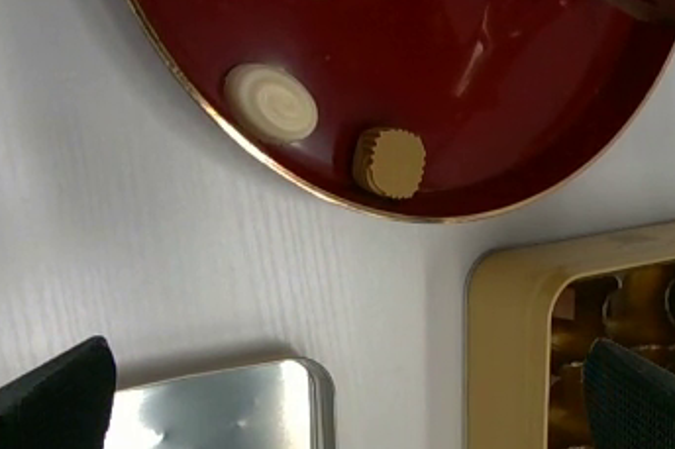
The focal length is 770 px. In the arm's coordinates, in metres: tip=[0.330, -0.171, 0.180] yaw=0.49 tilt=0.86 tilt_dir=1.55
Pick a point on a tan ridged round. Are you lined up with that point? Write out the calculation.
Tan ridged round: pixel (391, 163)
Going straight down, the gripper lands at: (135, 250)
Error right in the image: about 0.098 m
Error up in the image: about 0.031 m
Image right, in the arm's axes = (cos(yaw), sin(yaw)) = (cos(0.49), sin(0.49)) = (0.882, 0.471)
Image up, in the arm's axes = (-sin(yaw), cos(yaw)) = (-0.471, 0.882)
Move = error right * image right + error up * image up = 0.098 * (0.882, 0.471) + 0.031 * (-0.471, 0.882) = (0.072, 0.073) m
New position = tip + move = (0.330, -0.171) + (0.072, 0.073) = (0.402, -0.098) m
Length of the move = sqrt(0.072^2 + 0.073^2) = 0.103 m
Lined up (within 0.02 m)? 0.103 >= 0.02, so no
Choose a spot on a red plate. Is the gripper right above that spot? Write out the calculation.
Red plate: pixel (363, 22)
Going straight down, the gripper lands at: (135, 250)
Error right in the image: about 0.095 m
Error up in the image: about 0.089 m
Image right, in the arm's axes = (cos(yaw), sin(yaw)) = (cos(0.49), sin(0.49)) = (0.882, 0.471)
Image up, in the arm's axes = (-sin(yaw), cos(yaw)) = (-0.471, 0.882)
Move = error right * image right + error up * image up = 0.095 * (0.882, 0.471) + 0.089 * (-0.471, 0.882) = (0.042, 0.123) m
New position = tip + move = (0.330, -0.171) + (0.042, 0.123) = (0.372, -0.048) m
Length of the move = sqrt(0.042^2 + 0.123^2) = 0.130 m
Lined up (within 0.02 m)? 0.130 >= 0.02, so no
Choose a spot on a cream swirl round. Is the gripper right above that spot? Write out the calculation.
Cream swirl round: pixel (271, 100)
Going straight down, the gripper lands at: (135, 250)
Error right in the image: about 0.049 m
Error up in the image: about 0.056 m
Image right, in the arm's axes = (cos(yaw), sin(yaw)) = (cos(0.49), sin(0.49)) = (0.882, 0.471)
Image up, in the arm's axes = (-sin(yaw), cos(yaw)) = (-0.471, 0.882)
Move = error right * image right + error up * image up = 0.049 * (0.882, 0.471) + 0.056 * (-0.471, 0.882) = (0.017, 0.072) m
New position = tip + move = (0.330, -0.171) + (0.017, 0.072) = (0.347, -0.099) m
Length of the move = sqrt(0.017^2 + 0.072^2) = 0.074 m
Lined up (within 0.02 m)? 0.074 >= 0.02, so no
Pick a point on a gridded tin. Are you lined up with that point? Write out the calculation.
Gridded tin: pixel (505, 375)
Going straight down, the gripper lands at: (135, 250)
Error right in the image: about 0.158 m
Error up in the image: about -0.066 m
Image right, in the arm's axes = (cos(yaw), sin(yaw)) = (cos(0.49), sin(0.49)) = (0.882, 0.471)
Image up, in the arm's axes = (-sin(yaw), cos(yaw)) = (-0.471, 0.882)
Move = error right * image right + error up * image up = 0.158 * (0.882, 0.471) + (-0.066) * (-0.471, 0.882) = (0.170, 0.016) m
New position = tip + move = (0.330, -0.171) + (0.170, 0.016) = (0.500, -0.155) m
Length of the move = sqrt(0.170^2 + 0.016^2) = 0.171 m
Lined up (within 0.02 m)? 0.171 >= 0.02, so no
